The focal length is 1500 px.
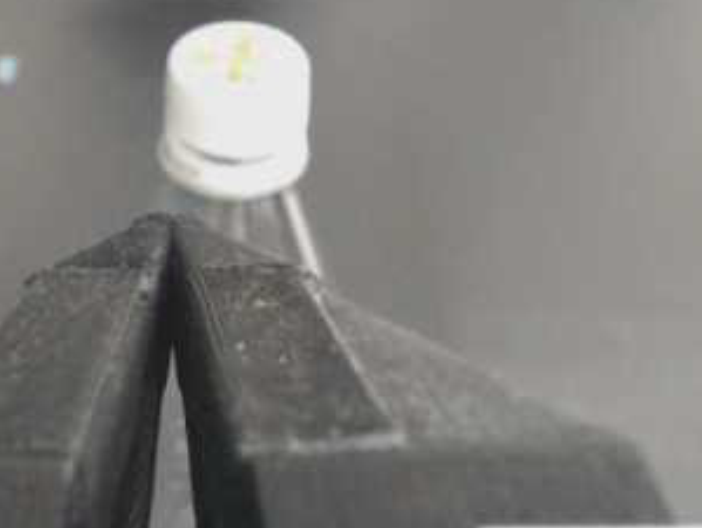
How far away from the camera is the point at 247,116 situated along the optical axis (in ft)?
1.02

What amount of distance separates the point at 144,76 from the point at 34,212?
0.341 ft

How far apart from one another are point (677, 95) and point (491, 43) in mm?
82

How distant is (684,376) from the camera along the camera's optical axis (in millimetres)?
502

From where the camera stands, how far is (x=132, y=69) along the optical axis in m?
0.62

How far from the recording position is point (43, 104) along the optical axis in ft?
1.96

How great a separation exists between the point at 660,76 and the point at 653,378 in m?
0.20

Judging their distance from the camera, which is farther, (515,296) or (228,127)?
(515,296)

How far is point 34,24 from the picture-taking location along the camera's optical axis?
2.122 ft

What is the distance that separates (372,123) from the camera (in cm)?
60.6

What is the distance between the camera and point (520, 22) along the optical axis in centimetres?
68.2

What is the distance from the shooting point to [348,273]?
527mm

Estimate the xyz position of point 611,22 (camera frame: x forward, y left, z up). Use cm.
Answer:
(68.8, -11.7, 10.9)

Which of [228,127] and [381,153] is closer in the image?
[228,127]

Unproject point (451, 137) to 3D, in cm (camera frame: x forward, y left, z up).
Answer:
(60.3, -4.0, 5.1)

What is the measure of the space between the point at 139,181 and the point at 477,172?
13.1 centimetres

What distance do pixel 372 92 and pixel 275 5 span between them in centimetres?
8.2

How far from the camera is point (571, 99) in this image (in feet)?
2.08

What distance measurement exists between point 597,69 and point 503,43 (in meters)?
0.04

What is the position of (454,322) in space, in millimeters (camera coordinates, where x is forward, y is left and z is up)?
(511, -34, -20)
